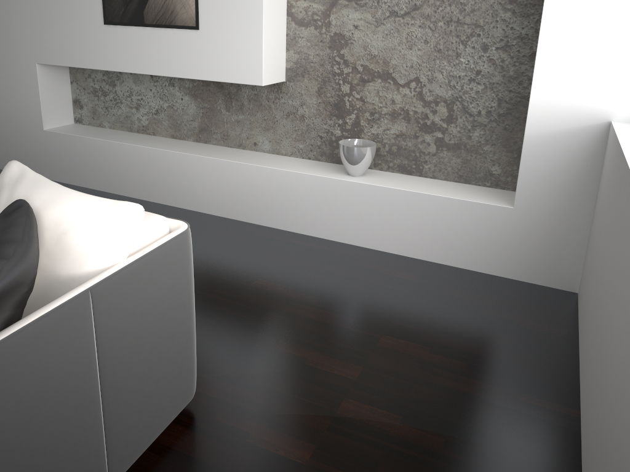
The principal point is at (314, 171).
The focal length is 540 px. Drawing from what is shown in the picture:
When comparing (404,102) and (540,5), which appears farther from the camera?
(404,102)

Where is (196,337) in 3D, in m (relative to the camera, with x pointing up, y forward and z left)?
(-0.68, 2.23, 0.49)

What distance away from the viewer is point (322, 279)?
8.97ft

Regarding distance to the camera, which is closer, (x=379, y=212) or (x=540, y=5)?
(x=540, y=5)

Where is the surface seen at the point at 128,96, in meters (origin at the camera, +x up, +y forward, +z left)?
(0.54, 3.95, 1.36)

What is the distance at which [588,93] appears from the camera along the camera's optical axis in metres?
2.45

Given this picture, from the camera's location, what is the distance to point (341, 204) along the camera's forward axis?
3.12 metres

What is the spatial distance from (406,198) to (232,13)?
4.73 ft

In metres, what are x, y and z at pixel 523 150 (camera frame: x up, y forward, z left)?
(0.10, 2.63, -1.01)

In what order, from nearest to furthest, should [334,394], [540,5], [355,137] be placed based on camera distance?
[334,394]
[540,5]
[355,137]

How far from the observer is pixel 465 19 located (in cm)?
286

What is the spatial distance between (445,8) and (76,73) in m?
2.79

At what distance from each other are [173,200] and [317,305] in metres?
1.55

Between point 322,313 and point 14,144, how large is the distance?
3.05m

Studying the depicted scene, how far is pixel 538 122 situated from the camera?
2573 mm

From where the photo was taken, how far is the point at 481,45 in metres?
2.86

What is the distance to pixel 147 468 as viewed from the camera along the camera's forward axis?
5.22ft

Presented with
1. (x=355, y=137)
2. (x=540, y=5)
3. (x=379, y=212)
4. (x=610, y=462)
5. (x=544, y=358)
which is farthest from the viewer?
(x=355, y=137)

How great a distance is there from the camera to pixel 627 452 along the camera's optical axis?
109cm

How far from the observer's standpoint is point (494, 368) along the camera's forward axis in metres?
2.09

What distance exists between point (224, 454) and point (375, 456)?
460 mm

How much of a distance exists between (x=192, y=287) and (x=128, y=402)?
0.37m

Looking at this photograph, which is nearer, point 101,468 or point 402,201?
point 101,468
